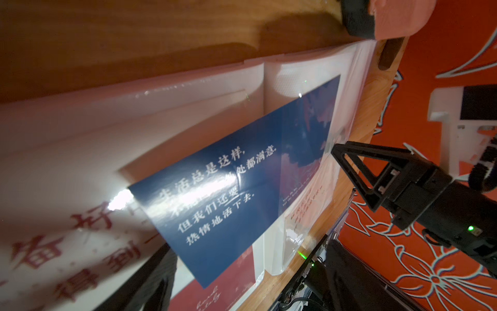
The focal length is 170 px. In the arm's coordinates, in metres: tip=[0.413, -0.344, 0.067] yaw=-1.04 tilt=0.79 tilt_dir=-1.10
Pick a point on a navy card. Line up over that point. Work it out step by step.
Navy card: pixel (228, 188)
Going straight down, the gripper lands at: (224, 222)
Gap right in the image ≈ 0.005 m
Gap up in the image ≈ 0.023 m
Image right, in the arm's axes = (cos(yaw), sin(yaw)) = (cos(-1.04), sin(-1.04)) = (0.506, -0.862)
Image up, in the arm's axes = (-sin(yaw), cos(yaw)) = (0.862, 0.506)
Move = gap right * image right + gap up * image up = 0.005 * (0.506, -0.862) + 0.023 * (0.862, 0.506) = (0.022, 0.007) m
Goal = tip + move = (0.413, -0.344) + (0.022, 0.007) = (0.435, -0.337) m
Length of the move = sqrt(0.022^2 + 0.007^2) = 0.023 m
Lined up before the move (within 0.02 m)? 0.023 >= 0.02, so no
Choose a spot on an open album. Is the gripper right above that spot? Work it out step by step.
Open album: pixel (80, 134)
Going straight down, the gripper lands at: (224, 222)
Gap right in the image ≈ -0.044 m
Gap up in the image ≈ 0.067 m
Image right, in the arm's axes = (cos(yaw), sin(yaw)) = (cos(-1.04), sin(-1.04)) = (0.506, -0.862)
Image up, in the arm's axes = (-sin(yaw), cos(yaw)) = (0.862, 0.506)
Move = gap right * image right + gap up * image up = -0.044 * (0.506, -0.862) + 0.067 * (0.862, 0.506) = (0.035, 0.072) m
Goal = tip + move = (0.413, -0.344) + (0.035, 0.072) = (0.448, -0.272) m
Length of the move = sqrt(0.035^2 + 0.072^2) = 0.080 m
Lined up (within 0.02 m)? 0.080 >= 0.02, so no
